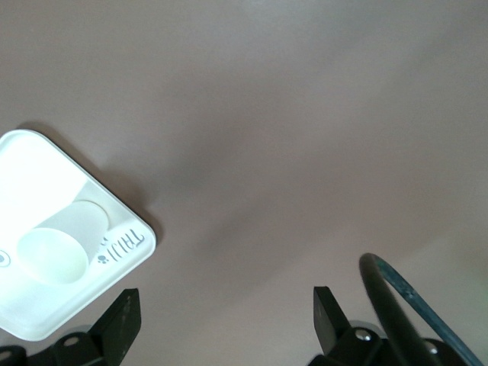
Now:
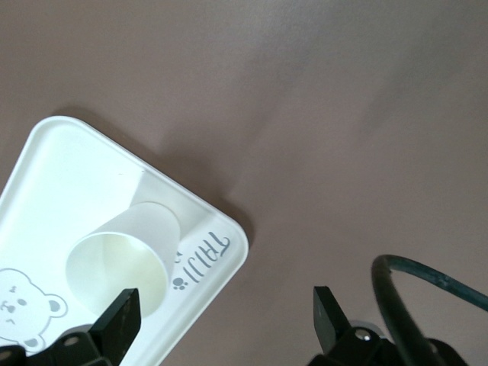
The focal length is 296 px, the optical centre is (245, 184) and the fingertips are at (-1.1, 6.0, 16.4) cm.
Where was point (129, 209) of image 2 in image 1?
[71, 205]
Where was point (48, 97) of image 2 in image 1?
[18, 112]
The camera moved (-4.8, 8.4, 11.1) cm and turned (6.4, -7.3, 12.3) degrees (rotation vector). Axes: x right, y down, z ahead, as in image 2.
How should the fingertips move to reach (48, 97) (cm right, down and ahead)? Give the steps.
Match in image 1: (18, 112)
Lens distortion: small
Without the rotation = (18, 112) rotated by (-6.4, 7.3, -12.3) degrees = (69, 192)
Disparity in y = 192 - 97 = 95 px
Pixels from centre = 192 - 184 = 8 px
Depth = (focal length · move down - pixels from centre · move ahead) / disparity = (296 · 8.4 - 8 · 11.1) / 95 = (2486.4 - 88.8) / 95 = 2397.6 / 95 = 25.2 cm
Right of the camera ≈ -17.0 cm
Down from the camera ≈ -7.5 cm
From the fingertips = (right, down, depth) - fingertips = (-17.0, -7.5, 25.2) - (-1.1, 6.0, 16.4) = (-15.9, -13.5, 8.8) cm
Between the fingers? no
